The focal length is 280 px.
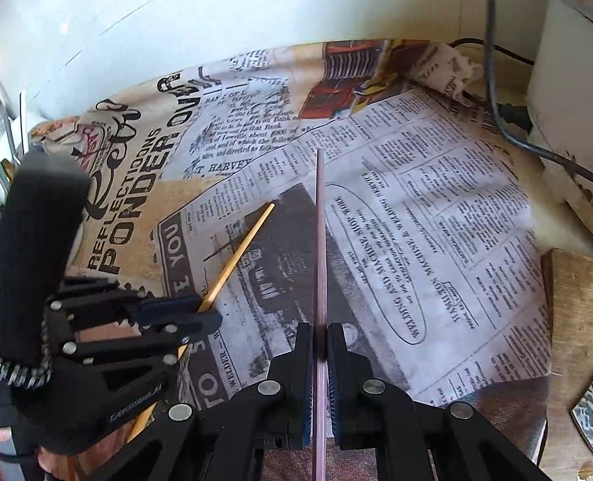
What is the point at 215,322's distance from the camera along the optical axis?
0.594ft

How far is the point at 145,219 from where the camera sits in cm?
26.0

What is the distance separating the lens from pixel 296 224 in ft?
0.68

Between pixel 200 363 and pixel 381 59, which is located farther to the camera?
pixel 381 59

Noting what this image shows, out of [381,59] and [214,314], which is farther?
[381,59]

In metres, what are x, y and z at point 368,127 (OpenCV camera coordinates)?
(0.064, -0.105, 0.239)

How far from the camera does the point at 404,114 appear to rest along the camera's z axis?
0.776 feet

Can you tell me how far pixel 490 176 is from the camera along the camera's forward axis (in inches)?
7.35

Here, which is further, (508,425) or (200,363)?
(200,363)

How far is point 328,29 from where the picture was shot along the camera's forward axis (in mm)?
248

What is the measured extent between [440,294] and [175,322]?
16.5 cm

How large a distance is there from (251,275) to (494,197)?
0.19 metres

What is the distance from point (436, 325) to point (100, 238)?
13.53 inches

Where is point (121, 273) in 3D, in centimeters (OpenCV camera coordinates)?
(-17.3, 2.9, 23.9)

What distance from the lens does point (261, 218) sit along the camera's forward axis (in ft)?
0.70

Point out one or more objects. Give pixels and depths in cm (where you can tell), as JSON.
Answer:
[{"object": "pinkish-brown chopstick", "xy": [320, 236]}, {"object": "black cable", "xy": [551, 154]}, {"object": "yellow chopstick", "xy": [239, 252], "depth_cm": 20.2}]

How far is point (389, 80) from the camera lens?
0.27 meters

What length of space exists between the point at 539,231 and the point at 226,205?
256 mm
